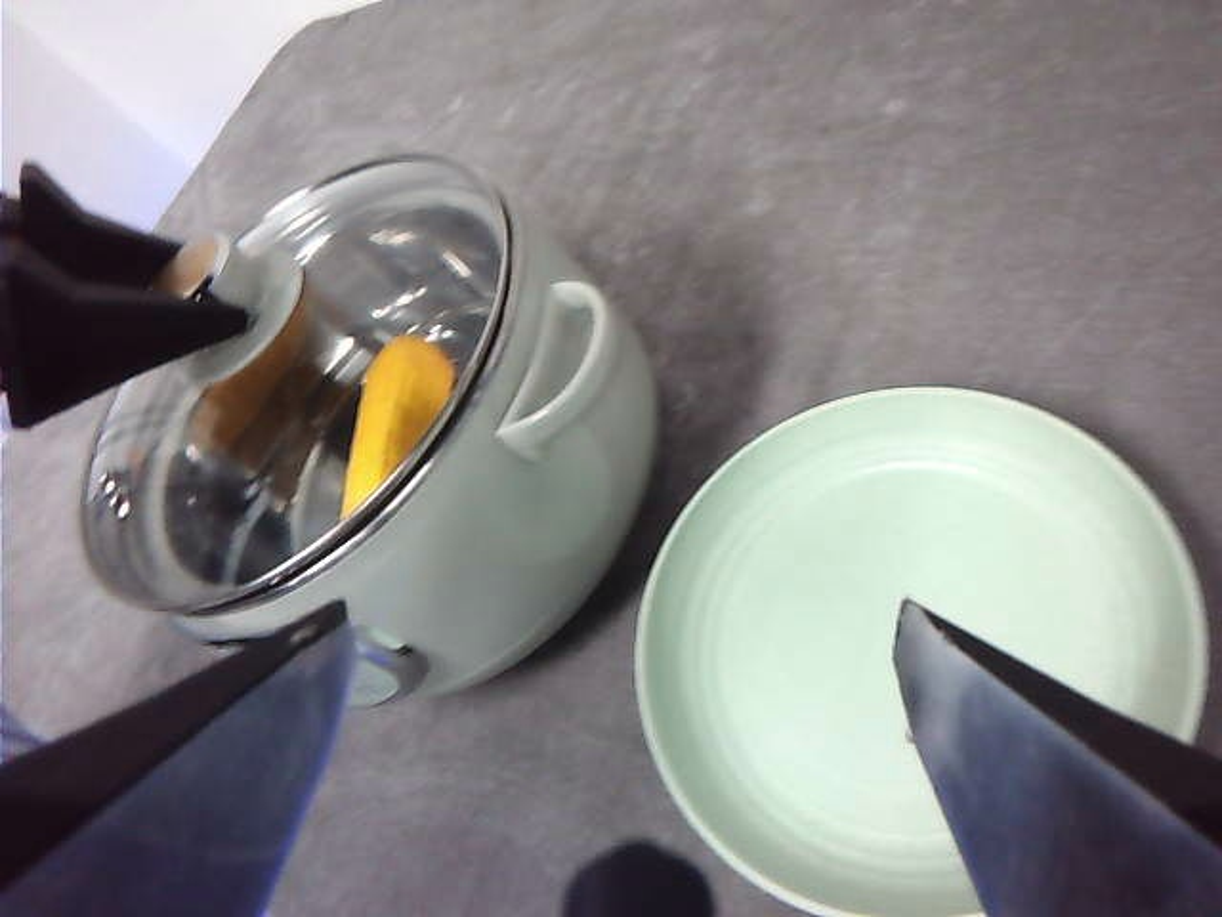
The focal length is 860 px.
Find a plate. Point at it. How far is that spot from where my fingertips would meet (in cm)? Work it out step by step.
Where the fingertips would meet: pixel (625, 622), depth ≈ 13.4 cm
Plate: pixel (961, 501), depth ≈ 34.2 cm
Forward = object depth - fingertip depth = 34.2 - 13.4 = 20.8 cm
Right of the fingertips ≈ 13.3 cm
Down from the fingertips ≈ -0.8 cm
Distance = sqrt(forward^2 + right^2 + down^2) = sqrt(20.8^2 + 13.3^2 + (-0.8)^2) = 24.7 cm
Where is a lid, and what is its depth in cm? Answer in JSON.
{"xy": [218, 469], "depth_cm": 43.7}
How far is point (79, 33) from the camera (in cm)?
102.8
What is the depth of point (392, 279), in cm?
46.2
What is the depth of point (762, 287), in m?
0.463
